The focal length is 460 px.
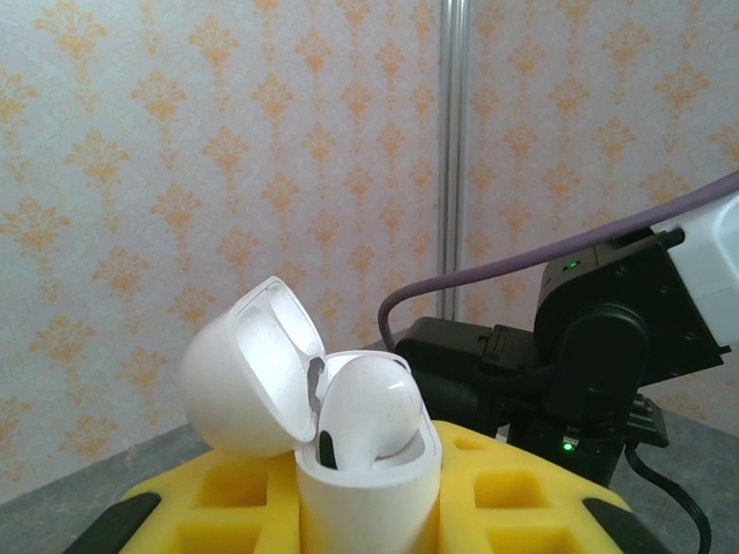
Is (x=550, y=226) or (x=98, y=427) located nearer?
(x=98, y=427)

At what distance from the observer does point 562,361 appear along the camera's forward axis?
194mm

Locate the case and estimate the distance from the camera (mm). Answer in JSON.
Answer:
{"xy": [370, 491], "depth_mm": 56}

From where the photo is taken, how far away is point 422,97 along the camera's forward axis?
765mm

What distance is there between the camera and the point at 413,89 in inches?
29.47

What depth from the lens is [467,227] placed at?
0.846 metres

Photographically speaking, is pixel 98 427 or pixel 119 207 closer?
pixel 119 207

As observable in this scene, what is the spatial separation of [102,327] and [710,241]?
21.62 inches

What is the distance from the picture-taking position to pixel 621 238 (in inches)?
8.07

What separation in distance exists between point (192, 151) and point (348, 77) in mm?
260

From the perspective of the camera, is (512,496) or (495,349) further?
(495,349)

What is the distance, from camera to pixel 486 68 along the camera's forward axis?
74.1 centimetres

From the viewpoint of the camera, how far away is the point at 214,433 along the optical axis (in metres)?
0.062

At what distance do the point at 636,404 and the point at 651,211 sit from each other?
91 mm

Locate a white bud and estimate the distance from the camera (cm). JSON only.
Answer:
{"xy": [370, 409], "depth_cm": 6.7}

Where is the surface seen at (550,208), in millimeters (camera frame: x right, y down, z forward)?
(296, -111, 718)

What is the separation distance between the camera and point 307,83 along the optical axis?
2.023 feet

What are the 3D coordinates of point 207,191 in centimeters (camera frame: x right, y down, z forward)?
(-19.2, -10.7, 55.7)

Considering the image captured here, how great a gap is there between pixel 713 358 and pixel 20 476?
2.038 feet
